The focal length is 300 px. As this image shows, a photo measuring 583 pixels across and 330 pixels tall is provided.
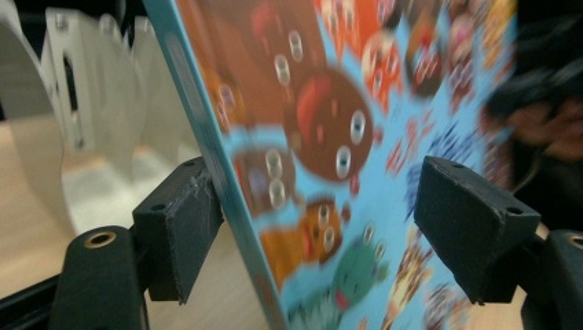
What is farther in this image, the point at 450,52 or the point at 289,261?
the point at 450,52

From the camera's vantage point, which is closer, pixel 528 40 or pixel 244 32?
pixel 244 32

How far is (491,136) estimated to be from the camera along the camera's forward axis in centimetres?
21.6

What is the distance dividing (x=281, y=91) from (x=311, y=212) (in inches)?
1.86

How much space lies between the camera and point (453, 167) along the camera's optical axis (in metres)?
0.087

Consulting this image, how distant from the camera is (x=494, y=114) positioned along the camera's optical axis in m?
0.212

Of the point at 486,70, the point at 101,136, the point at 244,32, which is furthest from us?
the point at 101,136

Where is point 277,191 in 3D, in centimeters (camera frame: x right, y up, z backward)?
(-0.4, -0.9, -10.0)

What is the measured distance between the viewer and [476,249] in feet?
0.233

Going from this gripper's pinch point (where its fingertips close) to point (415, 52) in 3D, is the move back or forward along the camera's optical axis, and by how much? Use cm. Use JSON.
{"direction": "forward", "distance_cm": 3.3}

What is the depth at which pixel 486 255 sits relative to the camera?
68 mm

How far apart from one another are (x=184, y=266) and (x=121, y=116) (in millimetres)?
298

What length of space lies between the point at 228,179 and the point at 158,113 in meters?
0.266

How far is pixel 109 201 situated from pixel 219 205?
0.250 metres

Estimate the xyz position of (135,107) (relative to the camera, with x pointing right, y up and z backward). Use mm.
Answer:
(-176, 64, -336)

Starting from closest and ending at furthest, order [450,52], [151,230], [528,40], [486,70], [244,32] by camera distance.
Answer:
[151,230] → [244,32] → [450,52] → [486,70] → [528,40]

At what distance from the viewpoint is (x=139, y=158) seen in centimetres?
35.6

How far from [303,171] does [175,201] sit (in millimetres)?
45

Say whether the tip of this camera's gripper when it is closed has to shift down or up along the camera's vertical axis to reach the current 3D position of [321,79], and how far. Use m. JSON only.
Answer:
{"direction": "up", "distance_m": 0.034}

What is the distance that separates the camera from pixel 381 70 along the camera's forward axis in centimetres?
13.0

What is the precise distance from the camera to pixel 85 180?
0.305 m

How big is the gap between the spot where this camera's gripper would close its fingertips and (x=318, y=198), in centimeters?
0.6

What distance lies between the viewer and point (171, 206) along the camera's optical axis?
68mm

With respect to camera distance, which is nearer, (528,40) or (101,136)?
(528,40)

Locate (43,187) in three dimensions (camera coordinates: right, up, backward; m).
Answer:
(-0.238, -0.022, -0.284)

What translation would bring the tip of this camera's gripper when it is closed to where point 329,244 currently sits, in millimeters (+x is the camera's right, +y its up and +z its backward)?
(5, -25, -7)

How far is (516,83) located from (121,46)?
33.4 cm
